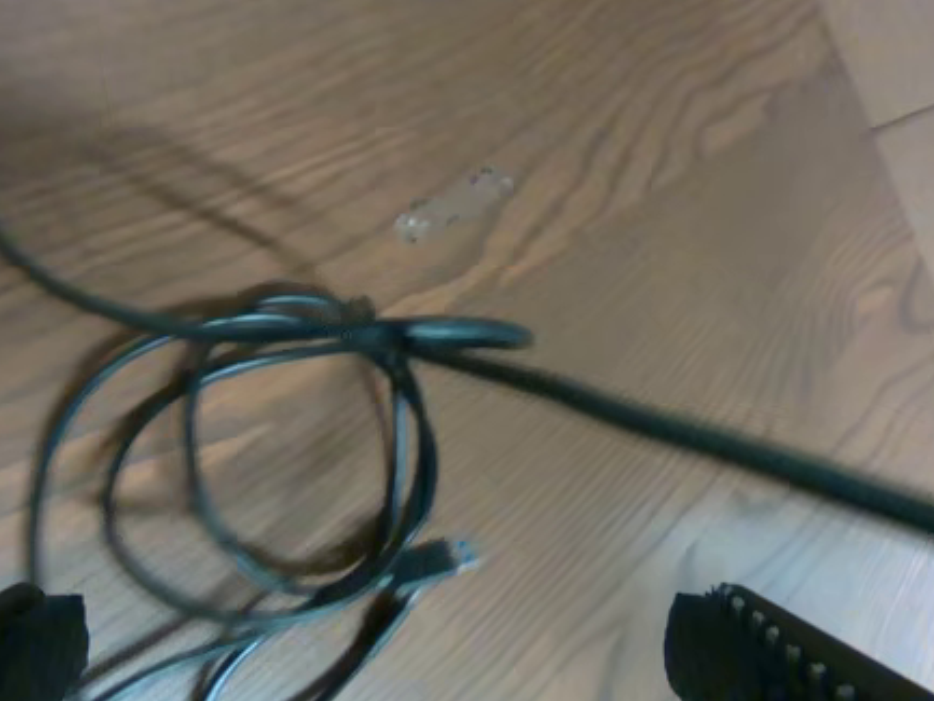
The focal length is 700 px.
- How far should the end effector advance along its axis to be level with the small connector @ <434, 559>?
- 6.3 in from the fingertips.
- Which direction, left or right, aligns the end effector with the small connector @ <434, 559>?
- Right.
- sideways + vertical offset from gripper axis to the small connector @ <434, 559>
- The gripper should go 0.9 in right and 4.9 in down.
